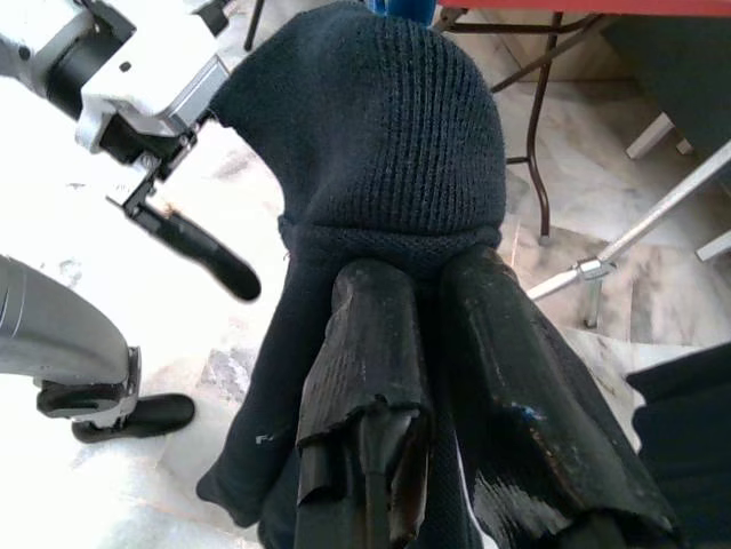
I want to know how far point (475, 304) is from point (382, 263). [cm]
2.0 centimetres

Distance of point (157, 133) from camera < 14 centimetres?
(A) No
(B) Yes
A

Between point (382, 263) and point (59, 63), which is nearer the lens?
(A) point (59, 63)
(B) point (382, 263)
B

